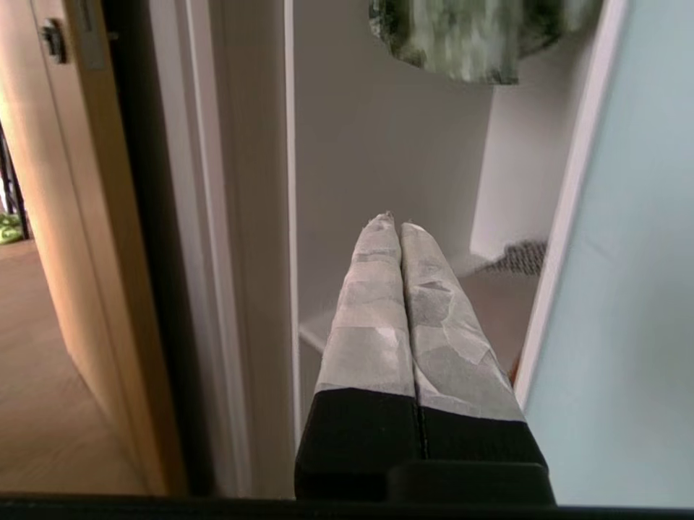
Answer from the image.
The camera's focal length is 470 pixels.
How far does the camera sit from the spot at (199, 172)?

about 62.0 centimeters

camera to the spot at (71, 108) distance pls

about 63.3 centimeters

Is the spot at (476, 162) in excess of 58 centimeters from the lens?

yes

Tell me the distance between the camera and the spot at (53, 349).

about 161.5 centimeters

